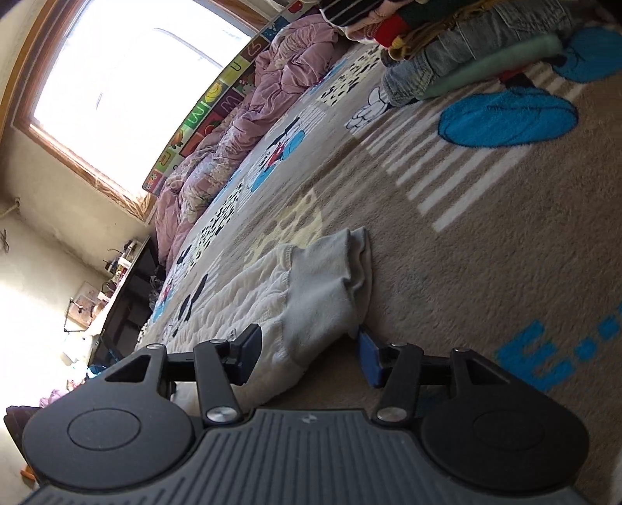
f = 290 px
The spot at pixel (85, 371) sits 108.2 centimetres from the camera.
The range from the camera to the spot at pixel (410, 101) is 27.8 centimetres.
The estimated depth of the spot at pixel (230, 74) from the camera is 134.3 centimetres.
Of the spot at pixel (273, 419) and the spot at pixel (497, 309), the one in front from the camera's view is the spot at pixel (273, 419).
